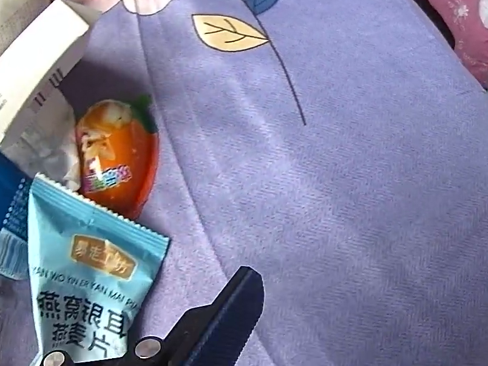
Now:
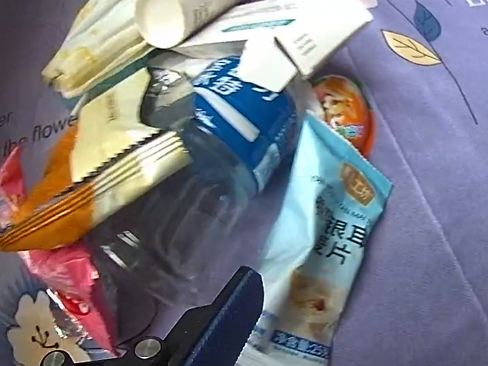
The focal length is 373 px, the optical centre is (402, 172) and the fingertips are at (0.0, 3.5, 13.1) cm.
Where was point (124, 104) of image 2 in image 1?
out of view
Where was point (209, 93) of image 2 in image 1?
out of view
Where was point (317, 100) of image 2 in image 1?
[74, 144]
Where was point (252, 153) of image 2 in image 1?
out of view
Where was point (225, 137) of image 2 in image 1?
out of view
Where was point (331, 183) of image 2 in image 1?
[58, 270]
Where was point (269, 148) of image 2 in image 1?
out of view
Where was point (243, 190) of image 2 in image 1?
out of view
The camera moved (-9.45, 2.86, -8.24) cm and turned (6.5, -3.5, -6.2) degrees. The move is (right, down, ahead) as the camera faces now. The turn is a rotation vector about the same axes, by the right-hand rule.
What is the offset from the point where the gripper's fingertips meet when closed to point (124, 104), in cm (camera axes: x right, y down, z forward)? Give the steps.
Match in image 1: out of view, so can't triangulate
Depth by eye ≈ 13.1 cm
Right of the camera ≈ -12.5 cm
Down from the camera ≈ -3.1 cm
From the fingertips = (right, down, depth) - fingertips = (-12.5, -3.1, 13.1) - (0.0, 3.5, 13.1) = (-12.5, -6.6, 0.0) cm
Is that point where the fingertips would close? no
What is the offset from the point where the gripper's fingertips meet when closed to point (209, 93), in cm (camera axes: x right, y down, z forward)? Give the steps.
Match in image 1: out of view, so can't triangulate
Depth by eye ≈ 14.9 cm
Right of the camera ≈ -8.7 cm
Down from the camera ≈ -3.6 cm
From the fingertips = (right, down, depth) - fingertips = (-8.7, -3.6, 14.9) - (0.0, 3.5, 13.1) = (-8.7, -7.1, 1.8) cm
Is that point where the fingertips would close? no
